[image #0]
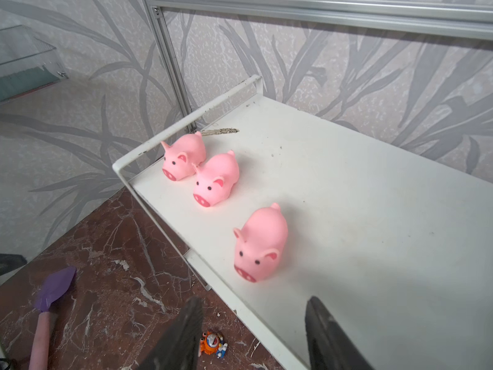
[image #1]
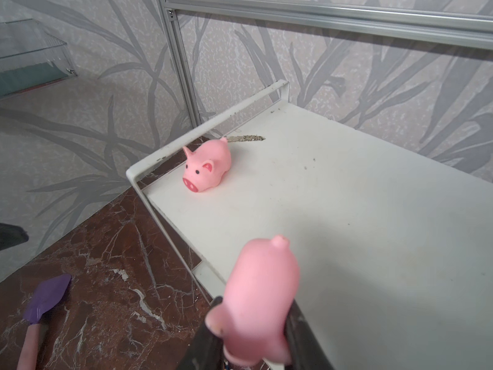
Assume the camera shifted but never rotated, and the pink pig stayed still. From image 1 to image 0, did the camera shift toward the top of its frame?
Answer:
yes
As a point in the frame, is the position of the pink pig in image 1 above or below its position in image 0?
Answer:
above
